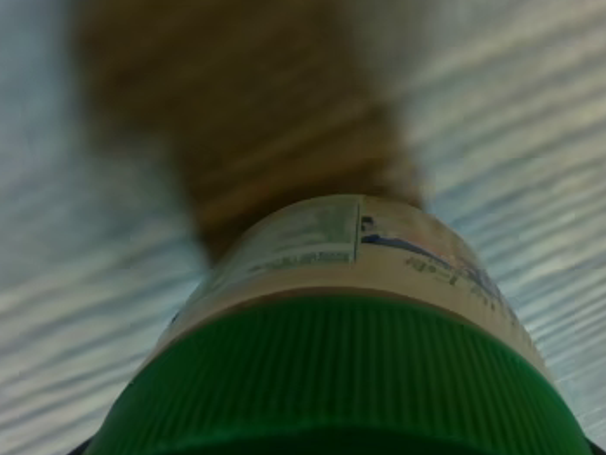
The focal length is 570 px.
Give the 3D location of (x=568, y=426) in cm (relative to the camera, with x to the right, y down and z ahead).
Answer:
(3.3, 2.5, 6.7)

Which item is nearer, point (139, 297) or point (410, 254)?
point (410, 254)

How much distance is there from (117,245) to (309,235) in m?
0.058

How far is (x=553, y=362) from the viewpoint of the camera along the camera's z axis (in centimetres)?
17.1

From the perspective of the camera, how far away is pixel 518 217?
14.5cm

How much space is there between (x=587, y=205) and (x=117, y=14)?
122mm

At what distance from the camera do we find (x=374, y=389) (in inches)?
2.23

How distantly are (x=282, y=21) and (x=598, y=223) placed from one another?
0.099 m

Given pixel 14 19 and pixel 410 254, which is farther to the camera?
pixel 14 19

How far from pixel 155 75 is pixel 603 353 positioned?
6.07 inches

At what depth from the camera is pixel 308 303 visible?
73 mm

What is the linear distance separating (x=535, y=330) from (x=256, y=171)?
0.098 m

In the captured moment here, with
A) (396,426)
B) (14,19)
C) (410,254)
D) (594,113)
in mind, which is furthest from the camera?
(594,113)

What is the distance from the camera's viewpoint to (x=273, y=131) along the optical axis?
128mm

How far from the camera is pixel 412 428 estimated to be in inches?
2.04

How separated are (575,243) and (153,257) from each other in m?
0.112

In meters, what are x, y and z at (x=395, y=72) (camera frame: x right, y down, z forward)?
(0.021, -0.034, 0.124)

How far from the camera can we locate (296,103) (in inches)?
4.94

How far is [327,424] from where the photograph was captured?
52 mm

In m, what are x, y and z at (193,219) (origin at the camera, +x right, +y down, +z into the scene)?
(-0.025, -0.002, 0.136)

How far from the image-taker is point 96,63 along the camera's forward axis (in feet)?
0.386

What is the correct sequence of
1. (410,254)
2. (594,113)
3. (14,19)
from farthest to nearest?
1. (594,113)
2. (14,19)
3. (410,254)
